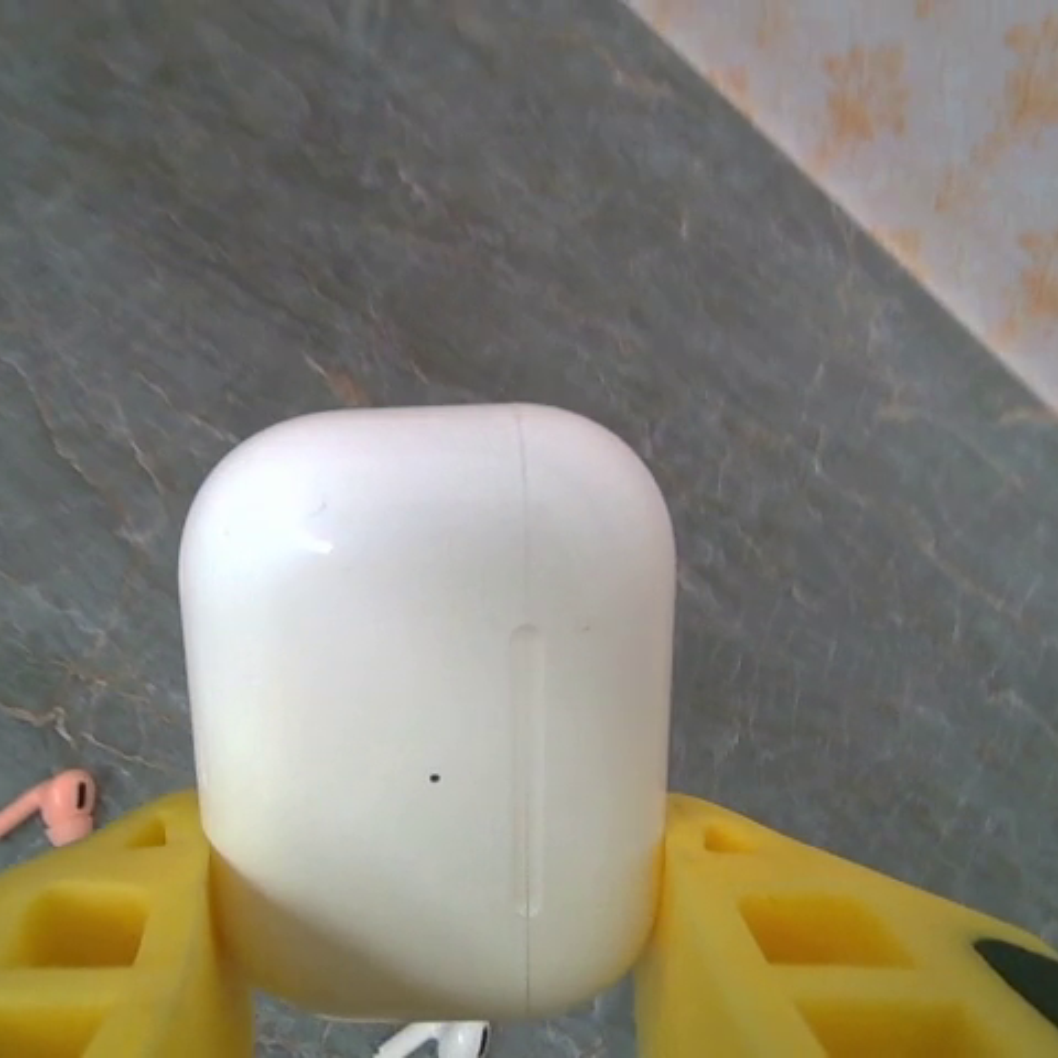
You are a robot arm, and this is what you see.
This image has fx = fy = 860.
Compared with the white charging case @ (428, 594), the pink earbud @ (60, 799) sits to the left in the photo.
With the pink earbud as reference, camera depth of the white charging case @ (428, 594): closer.
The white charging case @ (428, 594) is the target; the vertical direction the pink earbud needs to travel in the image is up.
